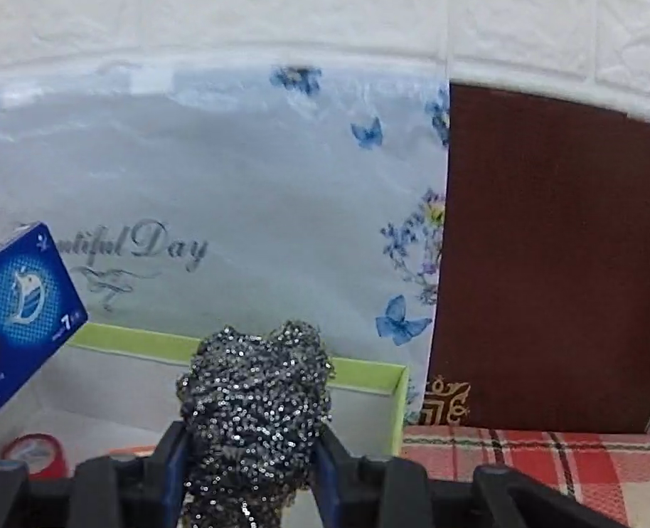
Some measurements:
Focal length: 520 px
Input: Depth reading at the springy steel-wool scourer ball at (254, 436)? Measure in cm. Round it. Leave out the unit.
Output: 12
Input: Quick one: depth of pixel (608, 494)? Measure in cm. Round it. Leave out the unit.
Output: 30
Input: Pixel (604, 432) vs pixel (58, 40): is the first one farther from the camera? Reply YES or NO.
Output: YES
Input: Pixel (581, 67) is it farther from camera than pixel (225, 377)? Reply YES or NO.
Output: YES
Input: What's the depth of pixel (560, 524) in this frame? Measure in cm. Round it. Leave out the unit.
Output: 7
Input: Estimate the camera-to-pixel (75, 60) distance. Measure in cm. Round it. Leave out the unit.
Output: 33
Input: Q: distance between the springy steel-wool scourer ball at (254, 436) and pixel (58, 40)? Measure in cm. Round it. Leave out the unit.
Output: 33
